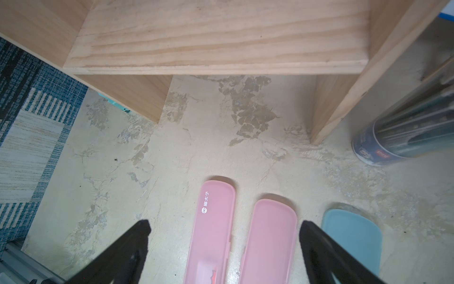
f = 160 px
Prompt: What is the current distance between the fingertips and the pink cases seen at (213,221) in mm? Answer in a sentence.
Response: That's about 235 mm.

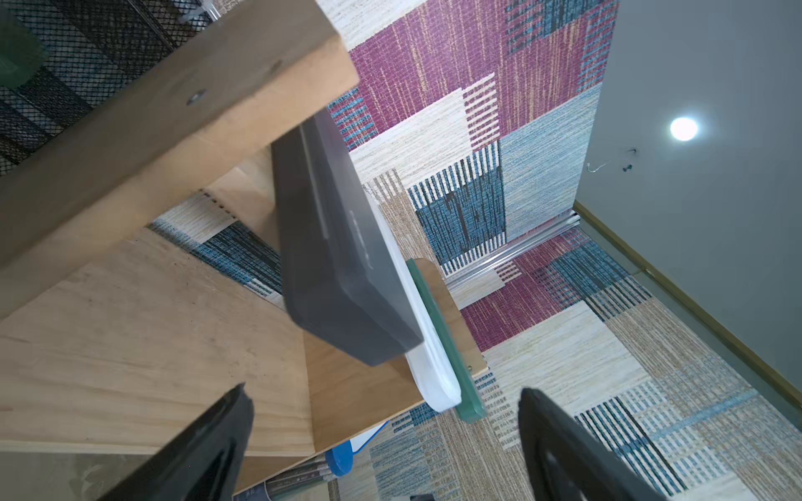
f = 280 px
Prompt: What is the current distance between the fingertips and the dark grey case seen at (343,260) in mm? Answer in a sentence.
Response: That's about 49 mm.

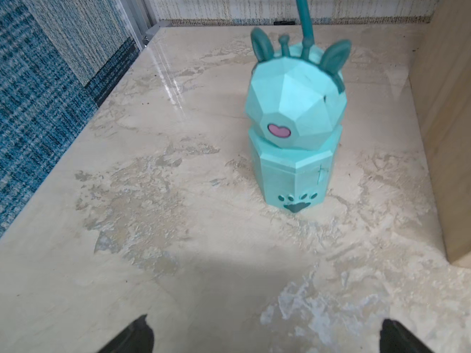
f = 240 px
Prompt: What is the current distance between the fingertips and the teal animal-shaped lamp seen at (294,136) in mm? Answer in a sentence.
Response: That's about 89 mm.

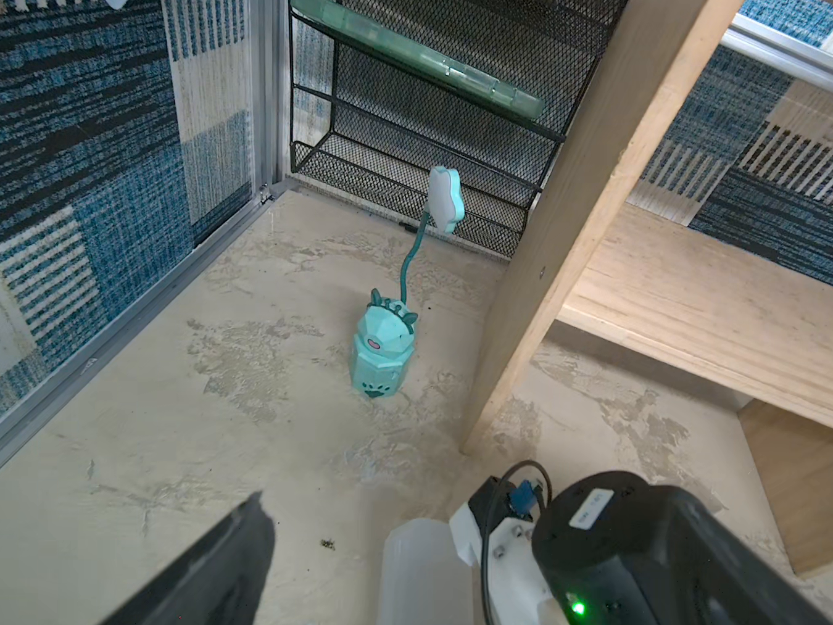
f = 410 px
Prompt: What is the current distance between the fingertips and the desk lamp seen at (384,350) in mm? Answer in a sentence.
Response: That's about 313 mm.

